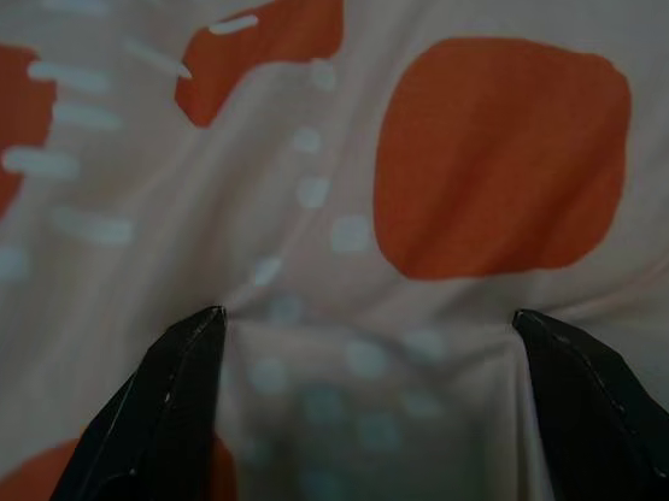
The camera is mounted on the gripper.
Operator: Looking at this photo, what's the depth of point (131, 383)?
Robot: 3.1 inches
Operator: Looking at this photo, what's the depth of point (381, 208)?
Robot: 4.3 inches
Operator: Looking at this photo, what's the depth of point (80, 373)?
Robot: 3.6 inches
